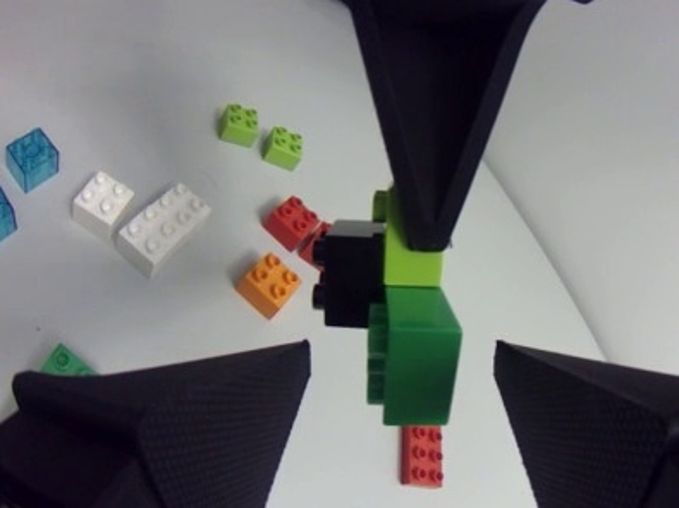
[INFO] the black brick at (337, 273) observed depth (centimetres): 12.6
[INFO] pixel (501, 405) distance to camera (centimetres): 33.7
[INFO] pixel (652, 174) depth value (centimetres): 47.8
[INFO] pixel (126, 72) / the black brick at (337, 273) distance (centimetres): 32.0
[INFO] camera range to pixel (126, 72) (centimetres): 30.0
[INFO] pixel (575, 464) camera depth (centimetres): 6.1
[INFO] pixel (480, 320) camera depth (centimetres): 39.9
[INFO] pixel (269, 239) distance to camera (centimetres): 30.0
